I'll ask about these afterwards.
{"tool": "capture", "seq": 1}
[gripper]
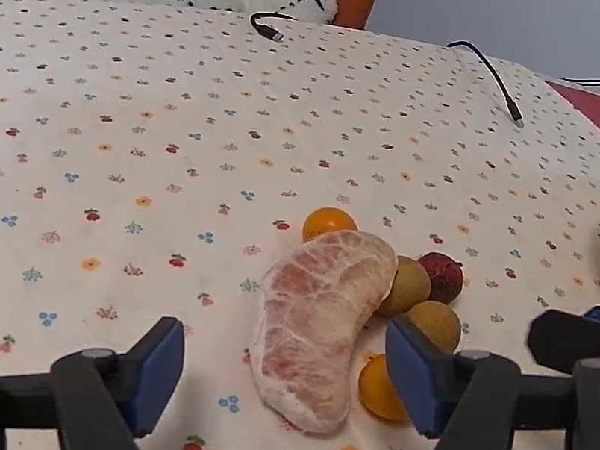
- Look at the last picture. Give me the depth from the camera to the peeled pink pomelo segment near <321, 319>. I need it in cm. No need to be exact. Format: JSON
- {"value_cm": 20}
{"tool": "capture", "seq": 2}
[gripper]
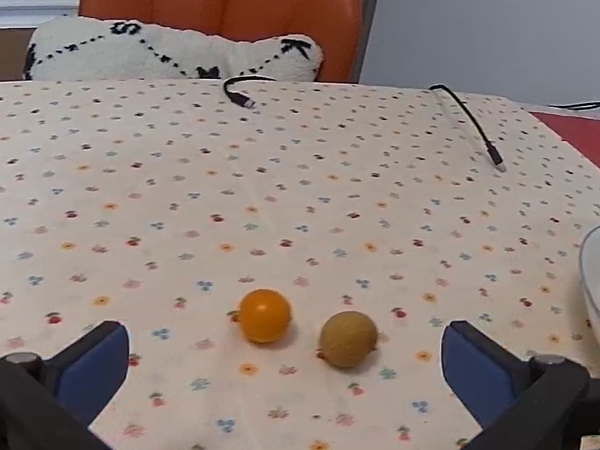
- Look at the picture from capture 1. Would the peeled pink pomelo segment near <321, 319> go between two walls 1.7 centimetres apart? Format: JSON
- {"value": false}
